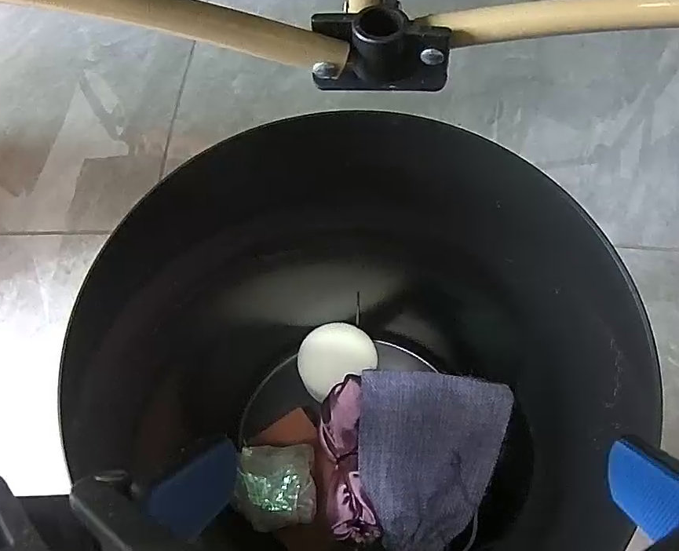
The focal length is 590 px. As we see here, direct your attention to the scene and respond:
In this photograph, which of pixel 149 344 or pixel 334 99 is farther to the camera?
pixel 334 99

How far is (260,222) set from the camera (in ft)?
0.910

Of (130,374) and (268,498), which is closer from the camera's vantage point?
(130,374)

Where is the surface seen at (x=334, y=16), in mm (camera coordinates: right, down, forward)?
(-4, -91, 194)

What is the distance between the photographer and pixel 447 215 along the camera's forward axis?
28.0 centimetres

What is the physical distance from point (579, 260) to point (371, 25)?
0.125 metres

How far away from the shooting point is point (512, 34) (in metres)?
0.188

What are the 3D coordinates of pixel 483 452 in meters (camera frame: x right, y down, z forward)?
(0.085, 0.107, 0.333)

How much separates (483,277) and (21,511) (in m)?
0.266

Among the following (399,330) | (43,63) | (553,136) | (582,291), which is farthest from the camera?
(43,63)

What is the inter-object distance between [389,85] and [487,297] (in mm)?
157

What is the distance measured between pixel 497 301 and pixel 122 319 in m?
0.196

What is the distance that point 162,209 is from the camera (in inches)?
8.95

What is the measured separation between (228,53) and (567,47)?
384 millimetres

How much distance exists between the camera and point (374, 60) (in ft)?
0.643

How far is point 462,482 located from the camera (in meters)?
0.336

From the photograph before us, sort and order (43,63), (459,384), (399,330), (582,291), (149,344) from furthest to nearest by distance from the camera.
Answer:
(43,63)
(399,330)
(459,384)
(149,344)
(582,291)

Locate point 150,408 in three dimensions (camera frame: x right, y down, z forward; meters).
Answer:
(-0.090, 0.061, 0.260)

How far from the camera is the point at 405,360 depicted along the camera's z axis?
0.460 meters

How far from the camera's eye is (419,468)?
34.8 centimetres

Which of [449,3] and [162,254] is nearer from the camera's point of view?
[162,254]

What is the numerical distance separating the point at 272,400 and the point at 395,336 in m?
0.109

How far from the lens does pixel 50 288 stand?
0.506 meters
